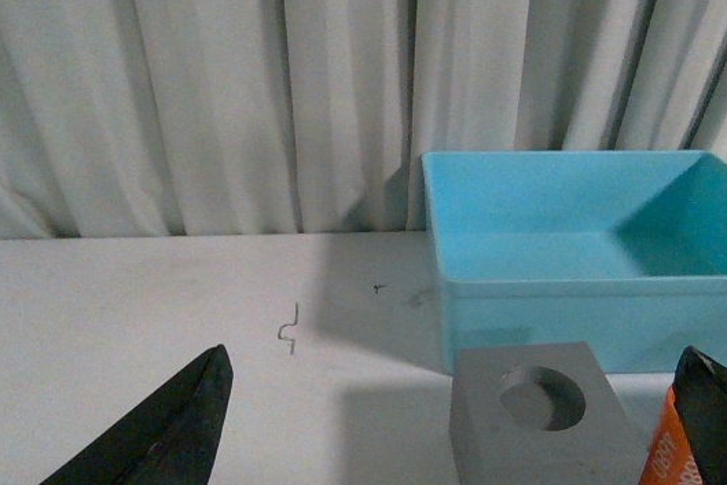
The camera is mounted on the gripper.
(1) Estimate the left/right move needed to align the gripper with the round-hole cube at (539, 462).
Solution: 0.069 meters right
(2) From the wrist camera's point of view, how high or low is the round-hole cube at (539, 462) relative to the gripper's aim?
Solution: 0.175 meters down
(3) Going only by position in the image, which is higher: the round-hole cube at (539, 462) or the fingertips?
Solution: the fingertips
